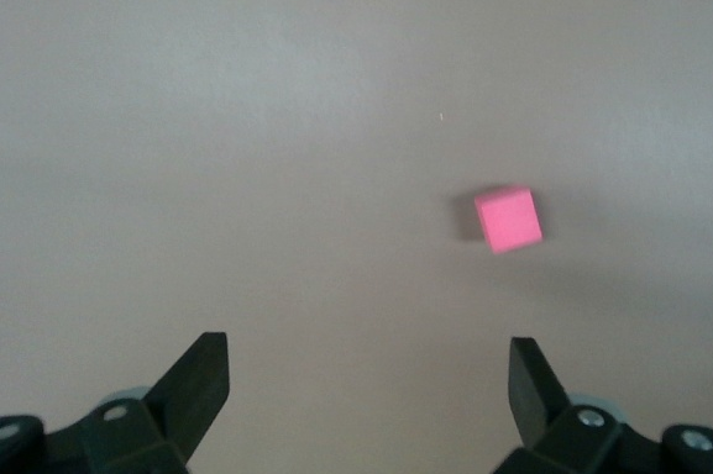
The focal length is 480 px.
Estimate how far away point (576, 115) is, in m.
0.599
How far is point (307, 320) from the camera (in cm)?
64.1
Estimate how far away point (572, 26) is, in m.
0.588
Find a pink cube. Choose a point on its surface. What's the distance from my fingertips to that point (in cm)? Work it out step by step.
Where the fingertips would meet: at (369, 363), depth ≈ 16.4 cm
Pink cube: at (507, 211), depth ≈ 55.6 cm
Forward = object depth - fingertip depth = 55.6 - 16.4 = 39.2 cm
Right of the fingertips ≈ 13.5 cm
Down from the fingertips ≈ -2.9 cm
Straight-line distance = √(forward² + right² + down²) = √(39.2² + 13.5² + (-2.9)²) = 41.6 cm
